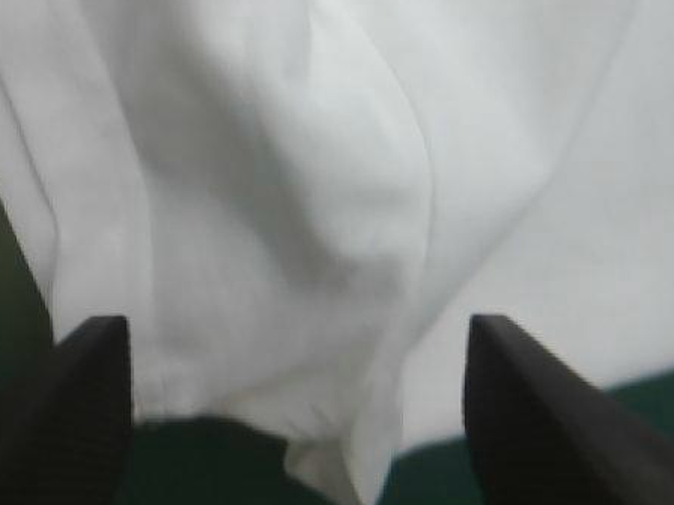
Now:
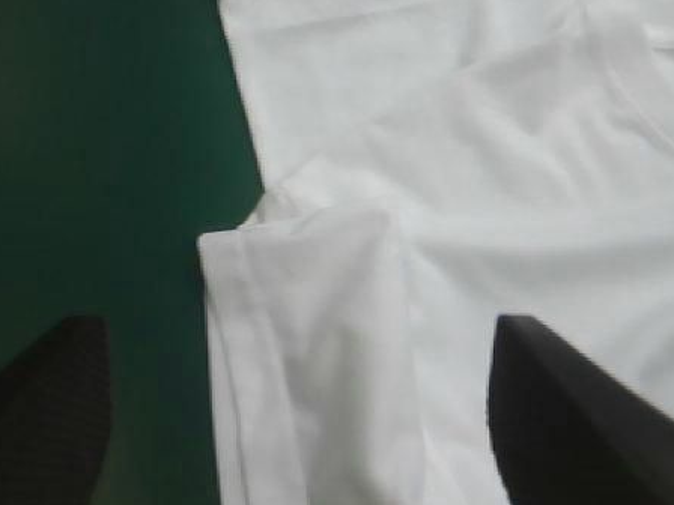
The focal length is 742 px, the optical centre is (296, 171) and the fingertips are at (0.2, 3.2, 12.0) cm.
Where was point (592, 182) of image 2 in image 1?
out of view
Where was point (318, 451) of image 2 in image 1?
[117, 20]
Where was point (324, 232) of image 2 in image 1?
out of view
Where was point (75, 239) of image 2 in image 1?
out of view
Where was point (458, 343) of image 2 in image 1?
out of view
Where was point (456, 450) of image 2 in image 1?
out of view
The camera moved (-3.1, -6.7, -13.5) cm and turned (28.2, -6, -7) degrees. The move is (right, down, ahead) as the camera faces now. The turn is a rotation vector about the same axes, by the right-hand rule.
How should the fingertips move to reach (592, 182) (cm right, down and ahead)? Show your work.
Match in image 1: out of view, so can't triangulate
Depth ≈ 32.7 cm
Right of the camera = (x − centre x) × depth ÷ focal length = (592 − 296) × 32.7 ÷ 742 = 13.0 cm
Down from the camera = (y − centre y) × depth ÷ focal length = (182 − 171) × 32.7 ÷ 742 = 0.5 cm
Offset = (right, down, depth) − fingertips = (13.0, 0.5, 32.7) − (0.2, 3.2, 12.0) = (12.8, -2.7, 20.7) cm
Between the fingers? no
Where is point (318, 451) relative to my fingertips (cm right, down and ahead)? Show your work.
Match in image 1: (117, 20)
Lens distortion: small
Without the rotation = (117, 20) rotated by (-28.2, 6, 7) degrees = (193, 376)
Parallax in x = 193 − 318 = -125 px
Pixels from centre = 193 − 296 = -103 px
Depth = (focal length × move right − pixels from centre × move ahead) ÷ parallax = (742 × (-3.1) − (-103) × (-13.5)) ÷ (-125) = (-2300.2 − 1390.5) ÷ (-125) = -3690.7 ÷ (-125) = 29.5 cm
Right of the camera = (x − centre x) × depth ÷ focal length = (318 − 296) × 29.5 ÷ 742 = 0.9 cm
Down from the camera = (y − centre y) × depth ÷ focal length = (451 − 171) × 29.5 ÷ 742 = 11.1 cm
Offset = (right, down, depth) − fingertips = (0.9, 11.1, 29.5) − (0.2, 3.2, 12.0) = (0.7, 7.9, 17.5) cm
Between the fingers? no
